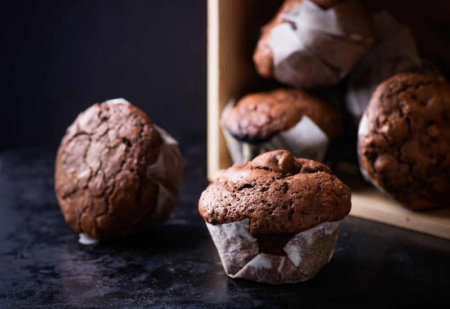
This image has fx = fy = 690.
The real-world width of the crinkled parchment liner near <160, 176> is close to 7 centimeters.
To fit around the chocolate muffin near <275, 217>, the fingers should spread 7 centimeters.
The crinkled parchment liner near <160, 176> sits 41 centimeters from the camera.
